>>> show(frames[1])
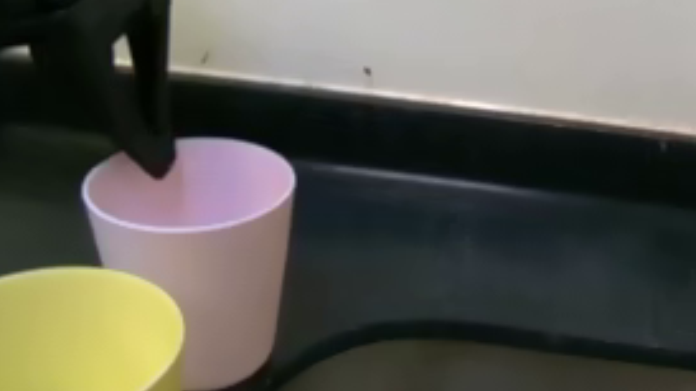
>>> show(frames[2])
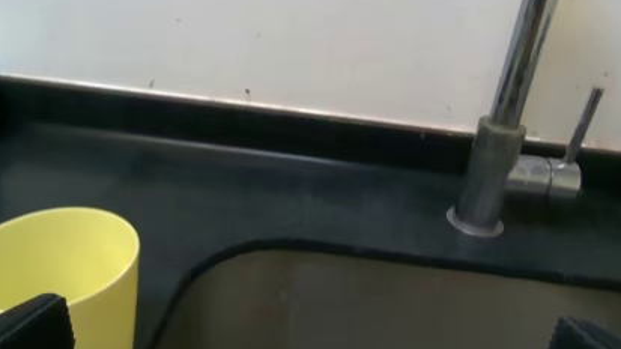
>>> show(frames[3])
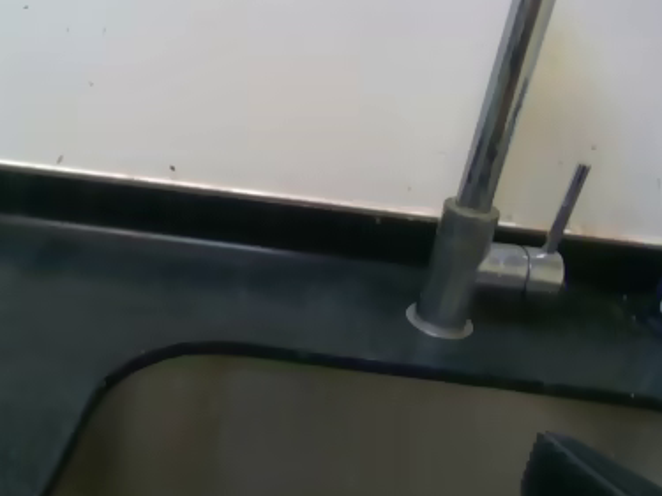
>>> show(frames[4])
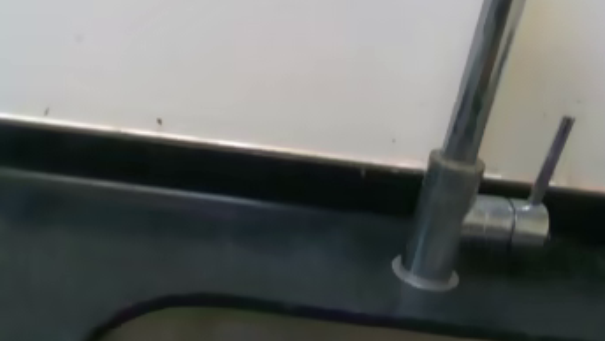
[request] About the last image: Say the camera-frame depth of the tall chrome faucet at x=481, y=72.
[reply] 406 millimeters.
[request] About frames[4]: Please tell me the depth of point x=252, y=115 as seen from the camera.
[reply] 529 millimeters.
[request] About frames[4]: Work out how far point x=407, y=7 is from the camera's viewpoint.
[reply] 503 millimeters.
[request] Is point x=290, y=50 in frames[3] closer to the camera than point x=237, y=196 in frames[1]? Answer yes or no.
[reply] No.
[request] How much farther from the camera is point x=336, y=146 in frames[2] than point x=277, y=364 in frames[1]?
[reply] 162 millimeters.
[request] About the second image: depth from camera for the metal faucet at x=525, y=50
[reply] 380 millimeters.
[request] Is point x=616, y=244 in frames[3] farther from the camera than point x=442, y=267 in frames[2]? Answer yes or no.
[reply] Yes.
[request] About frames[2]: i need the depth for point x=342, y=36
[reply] 501 millimeters.
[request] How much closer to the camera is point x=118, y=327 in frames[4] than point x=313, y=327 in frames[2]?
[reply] 80 millimeters.
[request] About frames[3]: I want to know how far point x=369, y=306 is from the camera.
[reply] 479 millimeters.
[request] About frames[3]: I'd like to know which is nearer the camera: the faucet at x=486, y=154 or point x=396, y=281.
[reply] The faucet at x=486, y=154.
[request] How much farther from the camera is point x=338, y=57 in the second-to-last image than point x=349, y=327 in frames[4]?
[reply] 86 millimeters.
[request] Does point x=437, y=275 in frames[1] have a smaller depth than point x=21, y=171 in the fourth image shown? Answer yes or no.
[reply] Yes.
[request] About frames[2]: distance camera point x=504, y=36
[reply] 489 millimeters.
